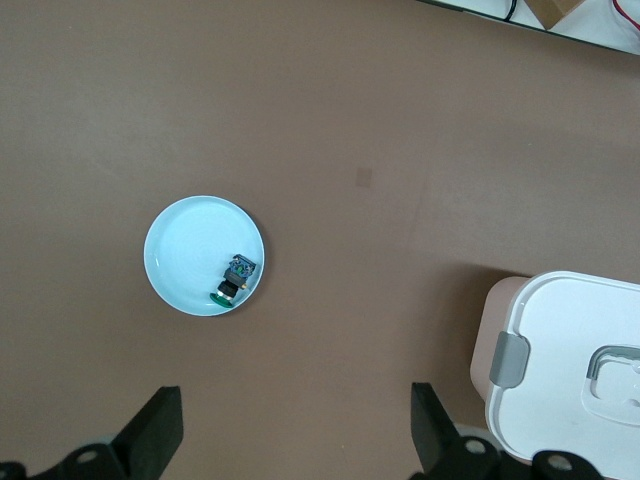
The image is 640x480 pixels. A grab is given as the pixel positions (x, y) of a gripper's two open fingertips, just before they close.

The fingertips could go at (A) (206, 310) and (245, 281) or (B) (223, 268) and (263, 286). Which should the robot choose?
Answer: B

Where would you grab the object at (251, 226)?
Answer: [[213, 282], [223, 318]]

